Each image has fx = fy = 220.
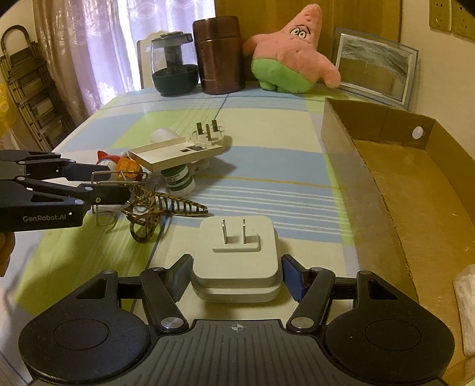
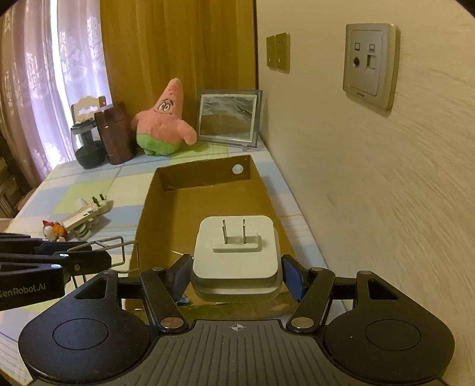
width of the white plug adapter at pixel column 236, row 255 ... 5.1 cm
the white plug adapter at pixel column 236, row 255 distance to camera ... 12.8 cm
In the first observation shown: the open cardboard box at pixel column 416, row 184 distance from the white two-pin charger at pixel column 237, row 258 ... 26.8 cm
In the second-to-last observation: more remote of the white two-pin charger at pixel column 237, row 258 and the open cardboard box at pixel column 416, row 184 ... the open cardboard box
